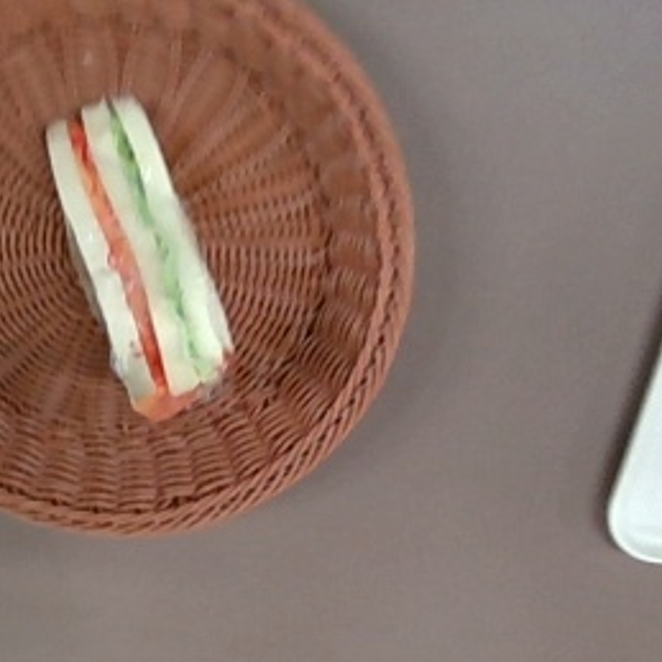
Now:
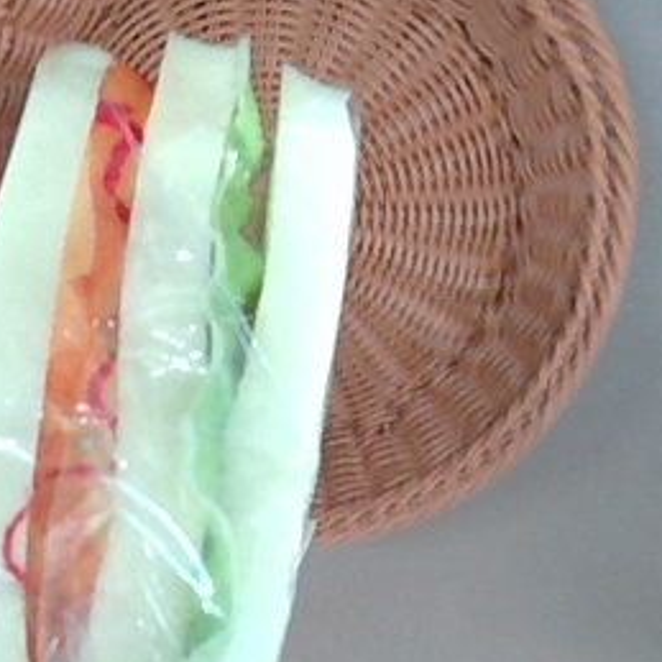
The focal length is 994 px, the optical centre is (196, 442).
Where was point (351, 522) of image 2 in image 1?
[260, 491]
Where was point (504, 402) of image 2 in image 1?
[355, 351]
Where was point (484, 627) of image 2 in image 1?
[410, 546]
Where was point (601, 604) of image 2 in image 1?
[502, 499]
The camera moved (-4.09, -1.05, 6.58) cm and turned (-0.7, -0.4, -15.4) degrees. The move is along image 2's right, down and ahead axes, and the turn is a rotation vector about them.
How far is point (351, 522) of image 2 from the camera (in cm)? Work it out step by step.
In image 1: (260, 491)
Lens distortion: small
Corrected for the turn = (260, 491) rotated by (0.7, 0.4, 15.4) degrees = (253, 495)
Disparity in x = 253 - 351 = -98 px
Pixels from centre = 253 - 196 = 57 px
Depth = (focal length × move right - pixels from centre × move ahead) / disparity = (994 × (-4.09) - 57 × 6.58) / (-98) = (-4065.46 - 375.06) / (-98) = -4440.52 / (-98) = 45.3 cm
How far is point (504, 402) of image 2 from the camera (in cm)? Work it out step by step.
In image 1: (355, 351)
Lens distortion: small
Corrected for the turn = (355, 351) rotated by (0.7, 0.4, 15.4) degrees = (382, 385)
Disparity in x = 382 - 504 = -122 px
Pixels from centre = 382 - 196 = 186 px
Depth = (focal length × move right - pixels from centre × move ahead) / disparity = (994 × (-4.09) - 186 × 6.58) / (-122) = (-4065.46 - 1223.88) / (-122) = -5289.34 / (-122) = 43.4 cm
